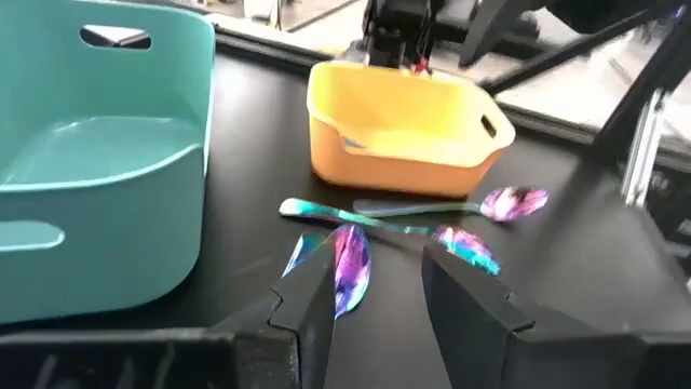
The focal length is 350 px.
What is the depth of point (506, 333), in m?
0.060
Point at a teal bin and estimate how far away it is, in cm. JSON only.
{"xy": [106, 106], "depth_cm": 36.3}
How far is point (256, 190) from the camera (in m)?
0.334
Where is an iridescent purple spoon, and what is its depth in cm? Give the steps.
Position in the image: (512, 201)
Opposite edges: (369, 216), (546, 200)
Size in pixels = √((546 - 369)² + (216 - 200)²) = 178 px
Physical size ≈ 17.3 cm
Distance = focal length × physical size / size in pixels = 350 × 17.3 / 178 = 34.0 cm
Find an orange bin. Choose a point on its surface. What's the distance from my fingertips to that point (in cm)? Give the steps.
Where the fingertips would meet: at (381, 259), depth ≈ 11.0 cm
Orange bin: at (411, 133), depth ≈ 44.4 cm
Forward = object depth - fingertip depth = 44.4 - 11.0 = 33.4 cm
Right of the fingertips ≈ 7.0 cm
Down from the fingertips ≈ -10.1 cm
Straight-line distance = √(forward² + right² + down²) = √(33.4² + 7.0² + (-10.1)²) = 35.6 cm
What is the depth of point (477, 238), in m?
0.330
